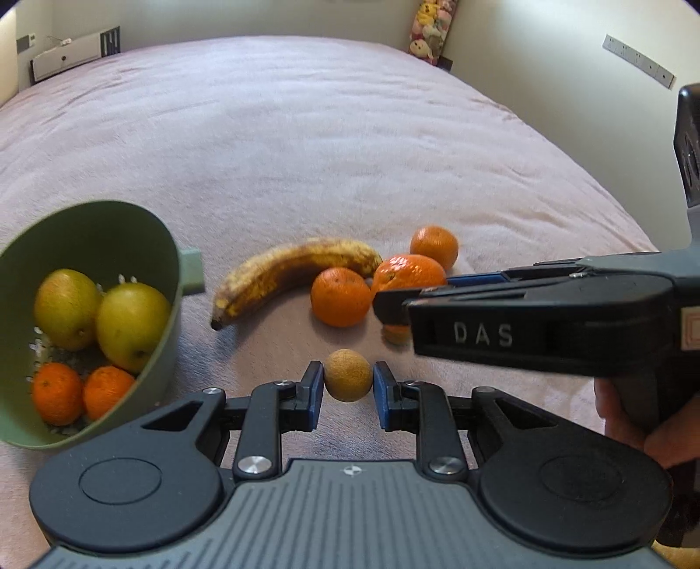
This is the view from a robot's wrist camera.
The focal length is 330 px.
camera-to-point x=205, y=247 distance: 11.4 in
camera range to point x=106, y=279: 9.2 in
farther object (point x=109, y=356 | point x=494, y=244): Point x=494, y=244
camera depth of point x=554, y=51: 46.9 in
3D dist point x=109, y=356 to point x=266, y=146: 14.0 in
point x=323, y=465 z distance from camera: 2.5 in
